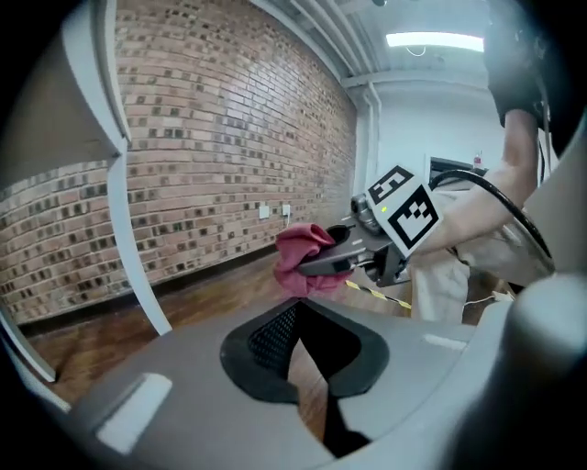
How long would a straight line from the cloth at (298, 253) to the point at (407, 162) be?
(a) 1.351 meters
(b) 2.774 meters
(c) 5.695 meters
b
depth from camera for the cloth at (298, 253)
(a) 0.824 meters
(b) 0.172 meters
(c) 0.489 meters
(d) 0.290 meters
b
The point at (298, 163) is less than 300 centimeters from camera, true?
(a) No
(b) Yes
b
